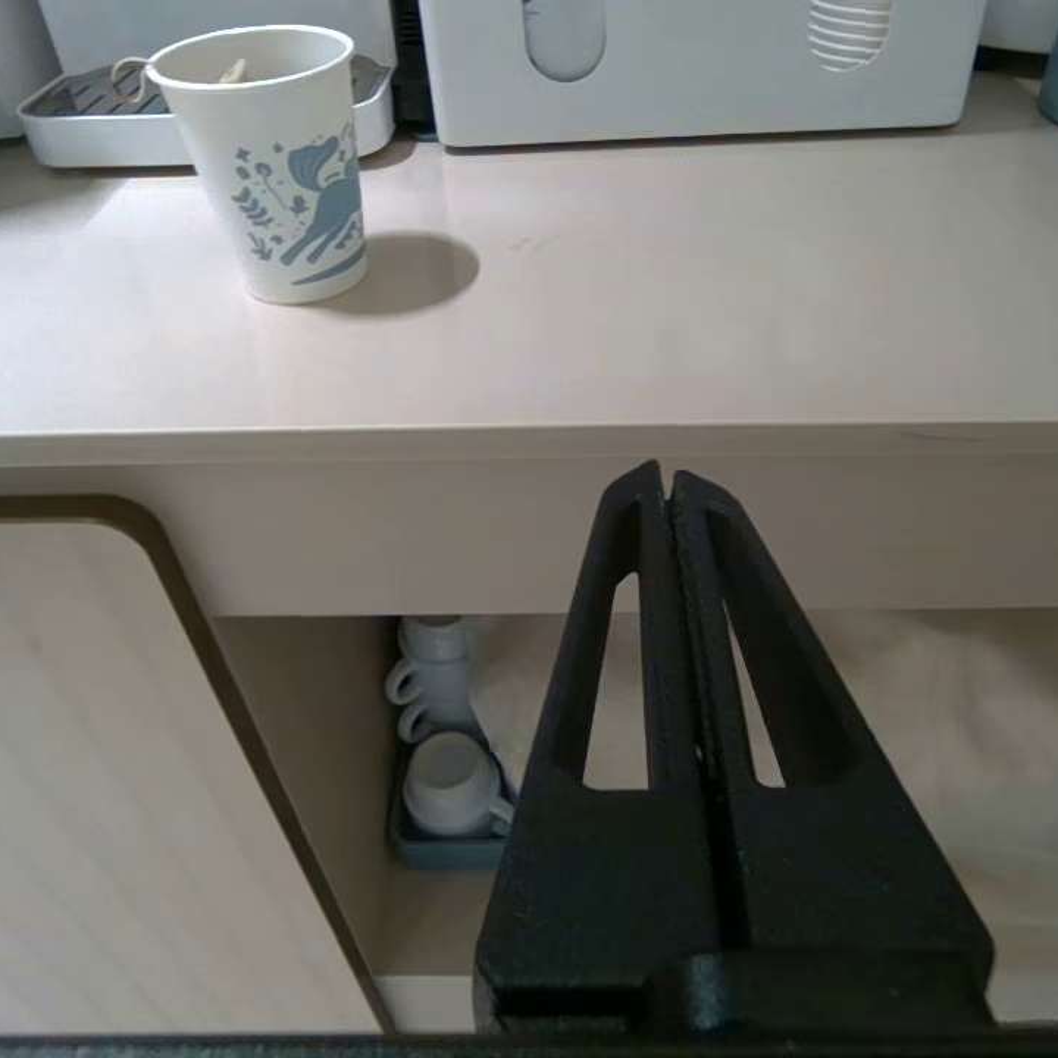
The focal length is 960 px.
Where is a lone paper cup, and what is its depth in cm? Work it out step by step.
Location: (276, 160)
Endpoints: (206, 193), (353, 122)
Size in pixels = √((353 − 206)² + (193 − 122)²) = 163 px
True size ≈ 6.2 cm
Distance from the camera = focal length × true size ÷ size in pixels = 960 × 6.2 ÷ 163 = 36.5 cm
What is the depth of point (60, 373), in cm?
37.0
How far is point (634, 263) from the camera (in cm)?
42.0
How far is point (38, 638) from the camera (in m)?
0.408
